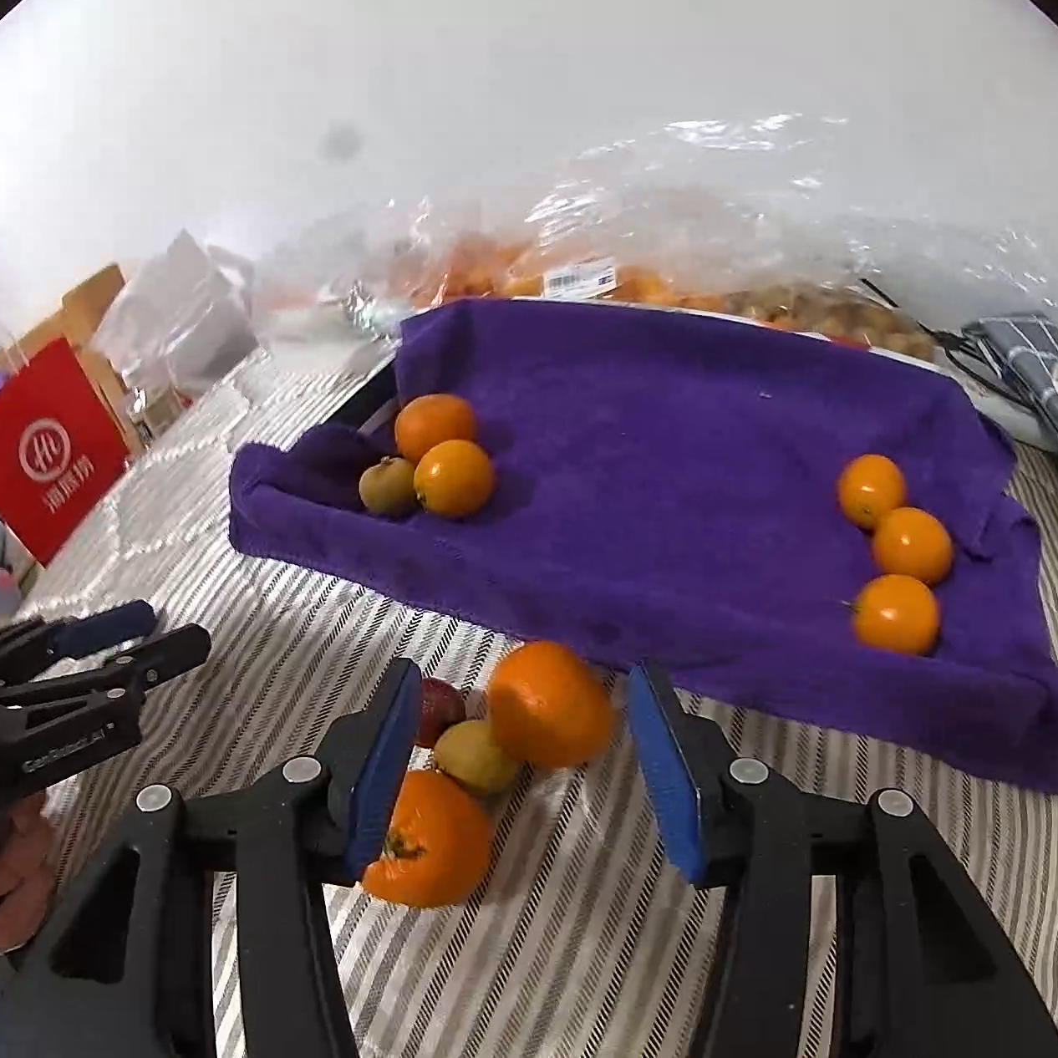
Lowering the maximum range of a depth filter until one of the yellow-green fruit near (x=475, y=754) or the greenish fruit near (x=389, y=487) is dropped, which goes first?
the greenish fruit
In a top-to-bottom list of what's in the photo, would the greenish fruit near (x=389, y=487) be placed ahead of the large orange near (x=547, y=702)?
yes
